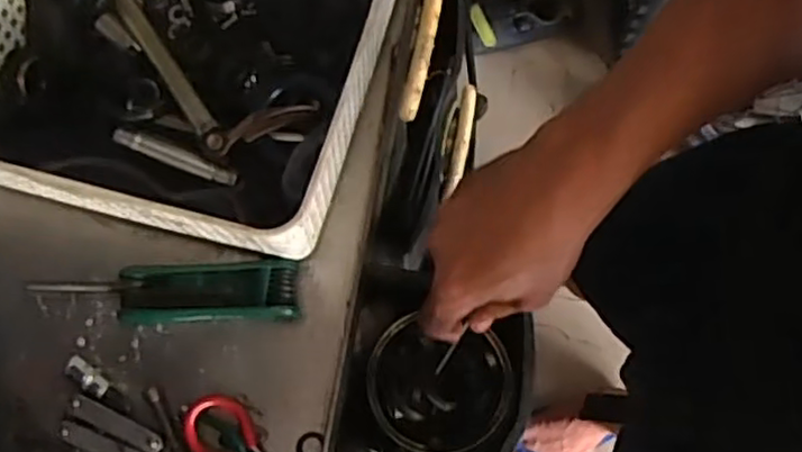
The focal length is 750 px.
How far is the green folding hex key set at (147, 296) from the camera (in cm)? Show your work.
Endpoints: (33, 294), (298, 284)
True size ≈ 16.1 cm
Size in the image = sqrt((298 - 33)^2 + (294 - 284)^2) = 265 px
Distance from the camera = focal length * true size / size in the image = 750 * 16.1 / 265 = 45.6 cm
